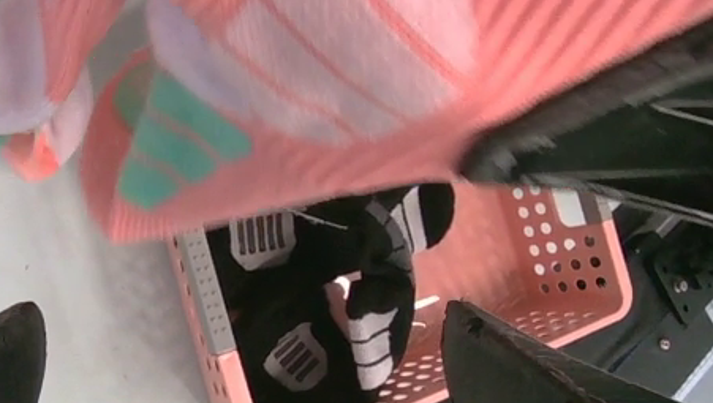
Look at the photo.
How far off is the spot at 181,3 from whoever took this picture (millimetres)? 132 millimetres.
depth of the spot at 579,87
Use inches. 5.6 inches.
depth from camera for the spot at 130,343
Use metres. 0.384 metres.
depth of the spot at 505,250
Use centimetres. 54.5 centimetres.
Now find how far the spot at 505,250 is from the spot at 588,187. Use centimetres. 38.6 centimetres.
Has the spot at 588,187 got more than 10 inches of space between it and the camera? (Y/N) N.
